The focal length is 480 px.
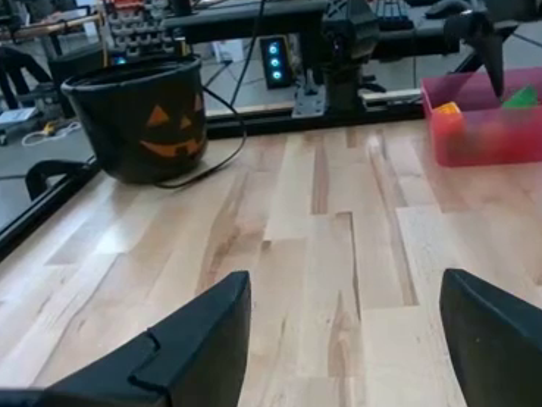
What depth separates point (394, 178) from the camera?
537mm

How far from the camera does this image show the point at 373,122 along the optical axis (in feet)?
2.368

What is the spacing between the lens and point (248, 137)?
0.741m

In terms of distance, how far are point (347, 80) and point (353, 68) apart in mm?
19

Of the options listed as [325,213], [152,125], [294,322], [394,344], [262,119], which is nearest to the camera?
[394,344]

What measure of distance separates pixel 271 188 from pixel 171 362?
0.498 meters

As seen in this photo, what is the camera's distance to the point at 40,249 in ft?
1.682

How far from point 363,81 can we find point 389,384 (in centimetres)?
59.7

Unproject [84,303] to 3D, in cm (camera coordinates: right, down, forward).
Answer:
(-15.6, 8.4, 41.1)

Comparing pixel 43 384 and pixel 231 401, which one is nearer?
pixel 231 401

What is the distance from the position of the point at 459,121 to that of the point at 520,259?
20.0 cm

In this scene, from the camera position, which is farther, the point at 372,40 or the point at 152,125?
the point at 372,40

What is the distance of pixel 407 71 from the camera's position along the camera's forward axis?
1122mm

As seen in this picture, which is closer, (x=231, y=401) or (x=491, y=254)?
(x=231, y=401)

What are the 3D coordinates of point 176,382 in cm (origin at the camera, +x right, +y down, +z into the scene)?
(-1.2, 2.3, 6.2)

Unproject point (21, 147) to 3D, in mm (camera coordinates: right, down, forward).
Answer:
(-1924, -433, 3821)

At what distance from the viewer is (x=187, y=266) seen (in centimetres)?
43.9

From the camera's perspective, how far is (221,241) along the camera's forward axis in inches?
18.57

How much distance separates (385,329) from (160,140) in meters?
0.382

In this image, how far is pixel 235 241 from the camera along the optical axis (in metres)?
0.467

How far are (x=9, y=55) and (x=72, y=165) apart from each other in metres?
4.079

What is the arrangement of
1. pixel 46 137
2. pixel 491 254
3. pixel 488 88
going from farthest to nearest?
1. pixel 46 137
2. pixel 488 88
3. pixel 491 254

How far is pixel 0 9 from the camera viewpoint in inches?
151.75
